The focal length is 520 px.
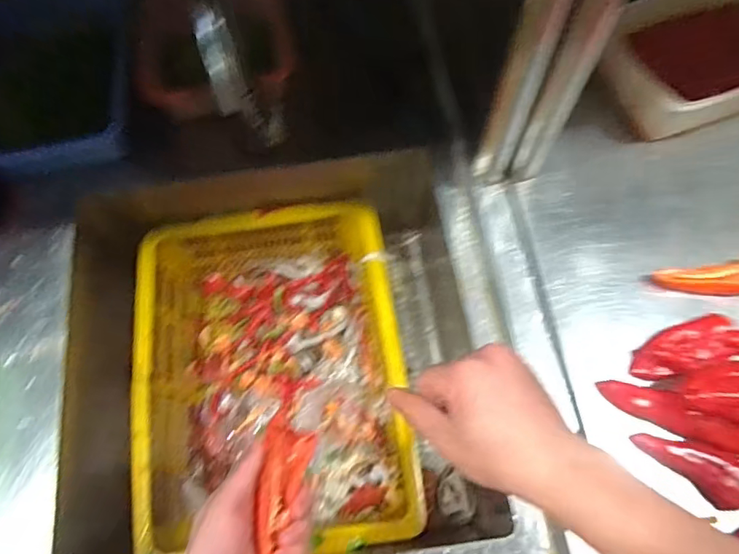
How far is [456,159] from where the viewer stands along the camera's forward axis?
0.709m

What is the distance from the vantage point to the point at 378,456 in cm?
75.2

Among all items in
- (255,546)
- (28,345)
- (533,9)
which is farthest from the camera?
(28,345)

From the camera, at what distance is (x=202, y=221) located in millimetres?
811

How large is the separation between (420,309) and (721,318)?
16.44 inches

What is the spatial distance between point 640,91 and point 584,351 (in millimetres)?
351

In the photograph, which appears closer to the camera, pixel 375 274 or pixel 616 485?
pixel 616 485

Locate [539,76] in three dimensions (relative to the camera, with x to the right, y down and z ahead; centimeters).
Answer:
(16.8, -19.7, 52.2)

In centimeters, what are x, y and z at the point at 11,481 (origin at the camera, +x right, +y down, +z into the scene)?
(-40.5, 23.2, 56.5)

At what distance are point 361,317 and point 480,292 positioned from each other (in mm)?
244

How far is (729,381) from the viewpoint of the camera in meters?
0.521

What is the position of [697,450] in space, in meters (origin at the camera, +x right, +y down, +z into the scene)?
(0.334, 0.178, 0.534)

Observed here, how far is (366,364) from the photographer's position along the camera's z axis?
0.794m

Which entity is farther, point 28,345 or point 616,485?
point 28,345

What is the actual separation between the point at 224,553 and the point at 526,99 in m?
0.502

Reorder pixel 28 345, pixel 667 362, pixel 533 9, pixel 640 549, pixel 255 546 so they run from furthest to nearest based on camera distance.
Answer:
pixel 28 345 > pixel 667 362 > pixel 533 9 > pixel 255 546 > pixel 640 549

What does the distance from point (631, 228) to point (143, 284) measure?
0.661m

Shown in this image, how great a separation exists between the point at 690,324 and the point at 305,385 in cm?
50.9

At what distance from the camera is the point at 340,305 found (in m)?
0.842

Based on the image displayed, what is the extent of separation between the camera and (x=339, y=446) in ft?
2.462

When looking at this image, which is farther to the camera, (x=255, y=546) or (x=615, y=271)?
(x=615, y=271)

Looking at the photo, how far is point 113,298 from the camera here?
738 millimetres

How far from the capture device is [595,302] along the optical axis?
611 millimetres
